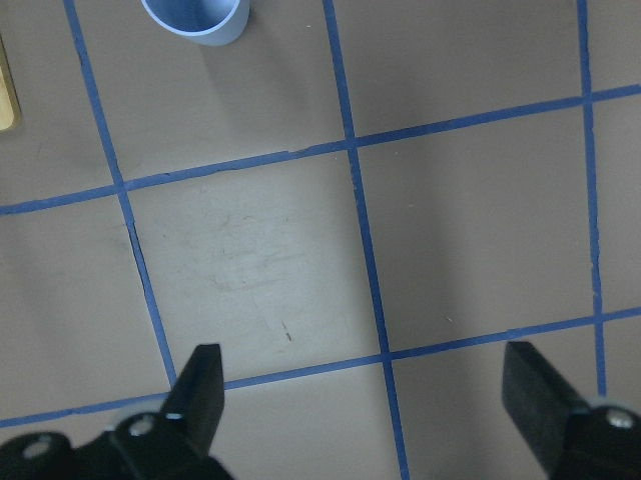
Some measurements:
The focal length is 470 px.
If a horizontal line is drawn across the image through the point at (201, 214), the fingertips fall below it.
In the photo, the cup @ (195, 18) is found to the left of the gripper.
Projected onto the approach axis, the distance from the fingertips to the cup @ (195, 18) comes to 32.1 cm.
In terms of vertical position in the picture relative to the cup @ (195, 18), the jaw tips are further down.
